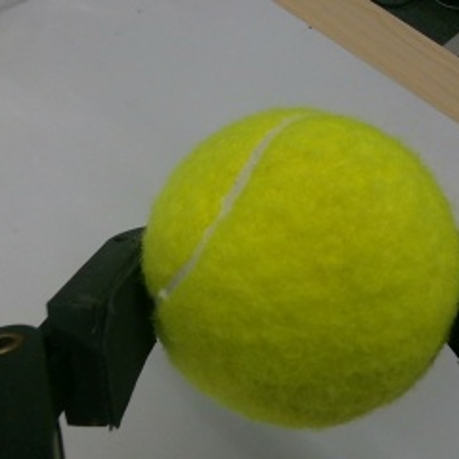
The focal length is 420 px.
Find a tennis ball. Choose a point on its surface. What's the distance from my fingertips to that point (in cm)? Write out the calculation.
Where the fingertips would meet: pixel (292, 253), depth ≈ 11.2 cm
Tennis ball: pixel (303, 255), depth ≈ 6.5 cm
Forward = object depth - fingertip depth = 6.5 - 11.2 = -4.7 cm
Right of the fingertips ≈ -0.2 cm
Down from the fingertips ≈ -0.2 cm
Distance = √(forward² + right² + down²) = √((-4.7)² + (-0.2)² + (-0.2)²) = 4.7 cm
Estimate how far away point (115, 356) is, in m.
0.07
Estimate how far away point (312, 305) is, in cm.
6.5
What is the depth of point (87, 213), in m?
0.21
